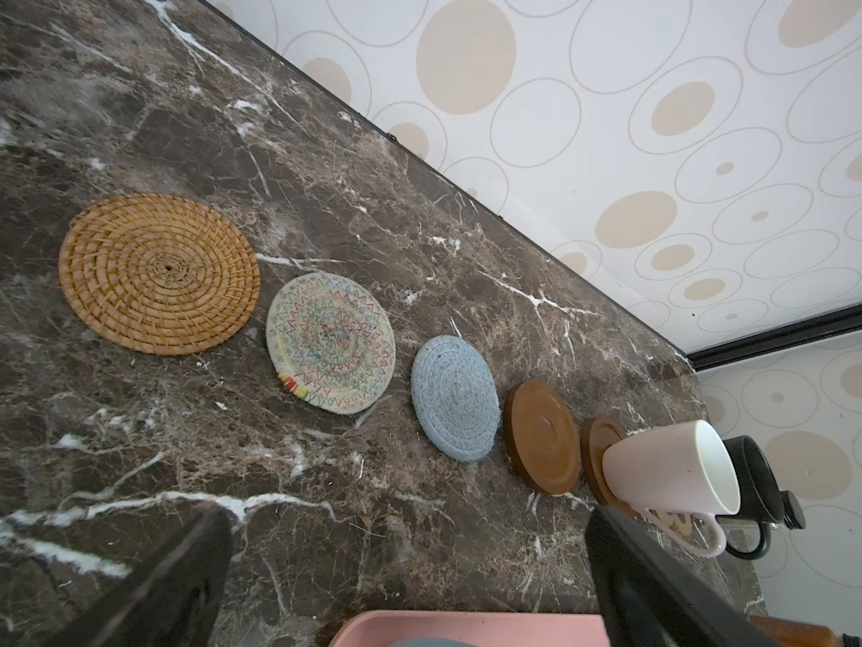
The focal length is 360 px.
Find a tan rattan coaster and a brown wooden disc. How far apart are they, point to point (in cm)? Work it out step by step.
Tan rattan coaster: at (157, 261), depth ≈ 22.9 cm
Brown wooden disc: at (603, 432), depth ≈ 44.6 cm
Offset in the image plane ≈ 42.8 cm
Depth offset = 44.6 − 22.9 = 21.7 cm
Total distance = √(offset in the image plane² + depth offset²) = √(42.8² + 21.7²) = 48.0 cm
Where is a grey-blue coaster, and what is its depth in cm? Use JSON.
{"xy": [452, 378], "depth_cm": 33.7}
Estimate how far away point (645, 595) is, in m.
0.073
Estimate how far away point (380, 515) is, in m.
0.260
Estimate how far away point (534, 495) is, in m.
0.353
